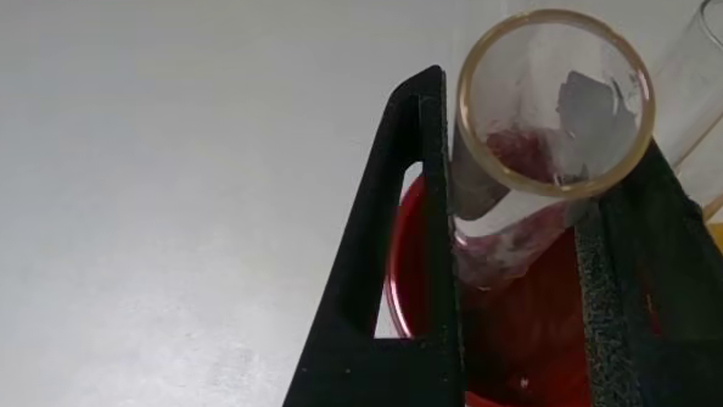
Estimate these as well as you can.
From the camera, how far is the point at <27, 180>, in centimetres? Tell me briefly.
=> From where the picture was taken, the point at <27, 180> is about 34.9 cm away.
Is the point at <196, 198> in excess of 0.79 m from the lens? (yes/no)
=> no
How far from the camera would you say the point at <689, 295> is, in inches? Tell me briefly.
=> From the viewpoint of this photo, the point at <689, 295> is 3.4 in away.
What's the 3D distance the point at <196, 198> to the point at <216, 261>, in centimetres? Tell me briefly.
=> The 3D distance between the point at <196, 198> and the point at <216, 261> comes to 2.9 cm.
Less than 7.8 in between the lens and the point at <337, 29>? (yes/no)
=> no
